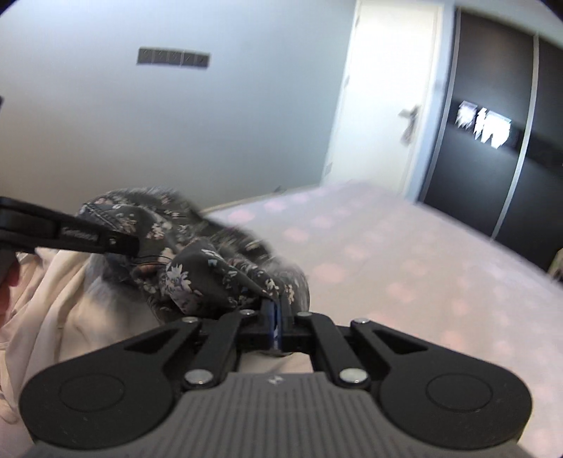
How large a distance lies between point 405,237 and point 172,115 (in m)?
1.067

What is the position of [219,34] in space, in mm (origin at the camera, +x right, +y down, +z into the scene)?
(-267, -950, 941)

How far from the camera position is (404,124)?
1473 millimetres

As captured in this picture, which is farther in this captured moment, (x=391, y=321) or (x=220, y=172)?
(x=220, y=172)

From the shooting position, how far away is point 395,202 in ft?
3.672

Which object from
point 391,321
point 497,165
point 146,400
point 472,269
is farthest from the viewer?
point 497,165

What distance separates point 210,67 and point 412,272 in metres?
1.166

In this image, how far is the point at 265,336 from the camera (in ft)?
0.296

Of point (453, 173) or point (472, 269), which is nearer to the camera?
point (472, 269)

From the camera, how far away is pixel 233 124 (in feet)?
4.056

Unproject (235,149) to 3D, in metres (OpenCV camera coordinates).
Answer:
(-0.218, -0.468, 1.317)

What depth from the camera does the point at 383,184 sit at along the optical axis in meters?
1.693

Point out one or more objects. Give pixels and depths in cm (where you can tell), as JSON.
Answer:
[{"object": "white door", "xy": [387, 106], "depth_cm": 150.6}, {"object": "cream cloth", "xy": [52, 303]}]

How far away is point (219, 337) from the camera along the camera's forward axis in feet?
0.254

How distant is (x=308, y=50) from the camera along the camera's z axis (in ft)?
4.079

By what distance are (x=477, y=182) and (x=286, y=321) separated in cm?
184.1

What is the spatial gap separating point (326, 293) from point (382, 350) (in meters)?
0.459

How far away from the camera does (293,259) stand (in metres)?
0.597
